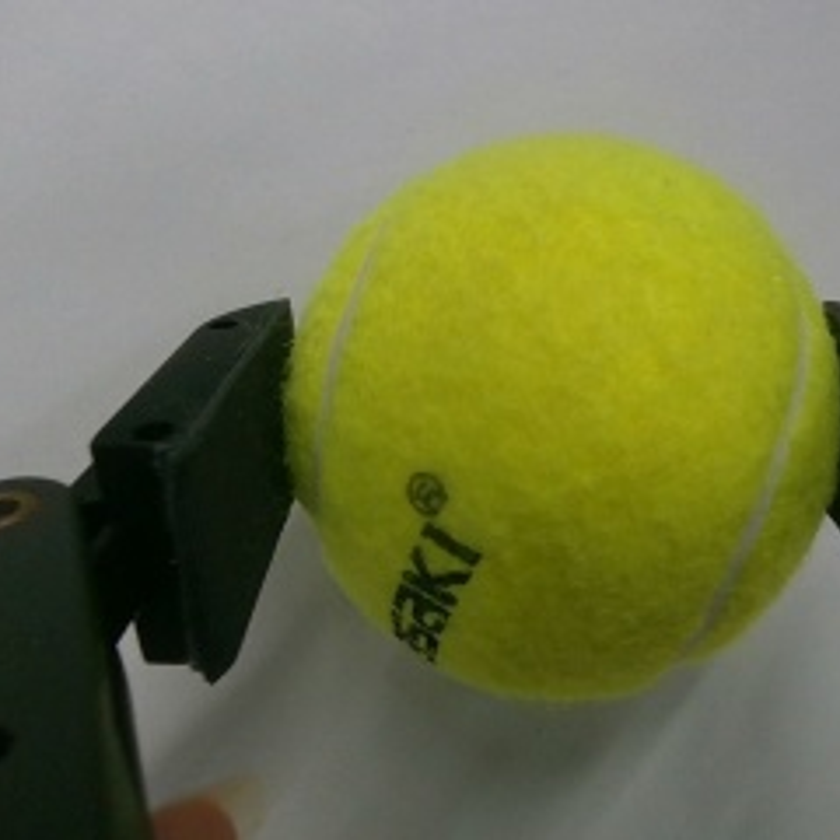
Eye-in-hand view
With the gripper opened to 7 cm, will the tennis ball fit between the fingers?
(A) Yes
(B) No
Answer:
A
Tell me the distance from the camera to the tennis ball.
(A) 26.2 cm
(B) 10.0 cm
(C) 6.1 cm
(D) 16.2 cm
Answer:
C
